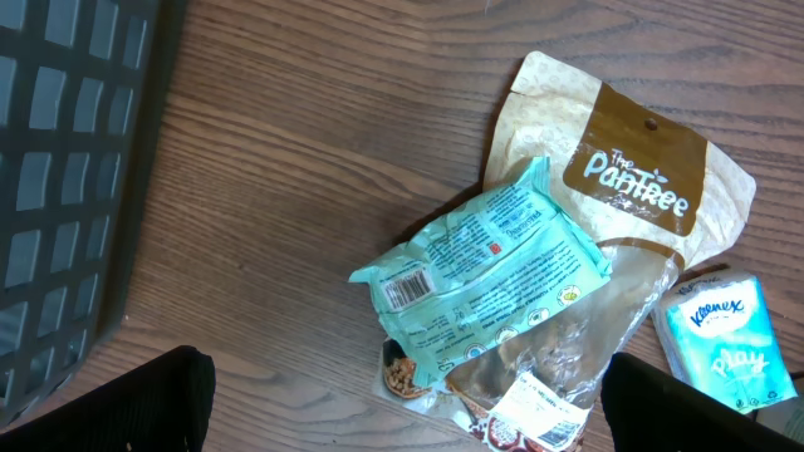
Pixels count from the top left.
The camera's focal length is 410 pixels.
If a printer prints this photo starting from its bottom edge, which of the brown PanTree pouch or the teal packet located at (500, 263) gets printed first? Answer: The teal packet.
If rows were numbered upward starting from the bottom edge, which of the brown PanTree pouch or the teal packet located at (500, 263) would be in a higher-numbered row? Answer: The brown PanTree pouch.
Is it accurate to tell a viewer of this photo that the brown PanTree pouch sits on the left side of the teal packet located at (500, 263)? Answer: No.
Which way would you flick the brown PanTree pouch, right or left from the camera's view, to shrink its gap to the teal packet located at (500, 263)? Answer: Left.
